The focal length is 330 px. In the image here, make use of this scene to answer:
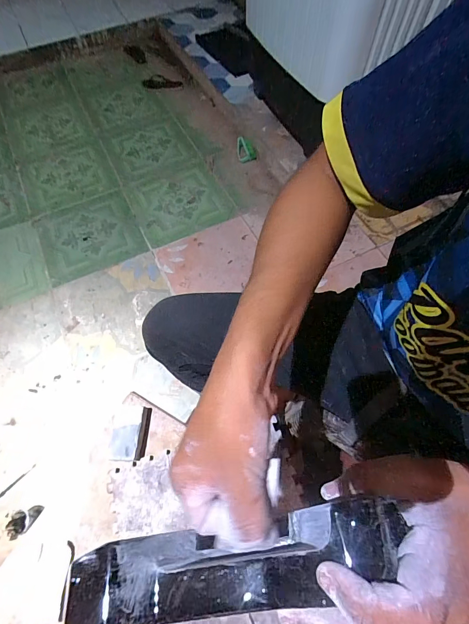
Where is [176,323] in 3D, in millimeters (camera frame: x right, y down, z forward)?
(-96, 18, 542)

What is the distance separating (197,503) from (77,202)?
55.92 inches

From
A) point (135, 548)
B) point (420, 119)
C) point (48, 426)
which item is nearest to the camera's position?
point (135, 548)

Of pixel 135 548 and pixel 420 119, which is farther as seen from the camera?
pixel 420 119

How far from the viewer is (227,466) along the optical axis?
0.689ft

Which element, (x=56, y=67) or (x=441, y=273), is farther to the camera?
(x=56, y=67)

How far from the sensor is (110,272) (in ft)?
4.005

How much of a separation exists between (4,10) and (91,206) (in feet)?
5.484

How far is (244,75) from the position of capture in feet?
5.015

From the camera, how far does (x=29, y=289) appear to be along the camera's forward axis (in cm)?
119.5

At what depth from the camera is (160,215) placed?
1.355 m

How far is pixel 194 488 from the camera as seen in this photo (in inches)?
8.82

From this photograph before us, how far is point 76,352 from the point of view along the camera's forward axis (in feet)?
3.577

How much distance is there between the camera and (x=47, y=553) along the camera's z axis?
51.7cm

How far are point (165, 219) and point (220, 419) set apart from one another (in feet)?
4.055

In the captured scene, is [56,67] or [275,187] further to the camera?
[56,67]

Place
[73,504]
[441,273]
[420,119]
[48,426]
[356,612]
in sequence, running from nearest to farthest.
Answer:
[356,612]
[420,119]
[441,273]
[73,504]
[48,426]

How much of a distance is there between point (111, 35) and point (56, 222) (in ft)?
3.825

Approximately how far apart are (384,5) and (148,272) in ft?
3.386

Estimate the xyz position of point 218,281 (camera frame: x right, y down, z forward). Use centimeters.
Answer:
(-5.8, -11.2, 119.6)

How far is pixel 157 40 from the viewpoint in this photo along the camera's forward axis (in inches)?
63.94

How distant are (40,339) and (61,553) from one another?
2.529ft

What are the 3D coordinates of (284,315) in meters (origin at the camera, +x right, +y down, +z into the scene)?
(0.040, 0.003, 0.264)
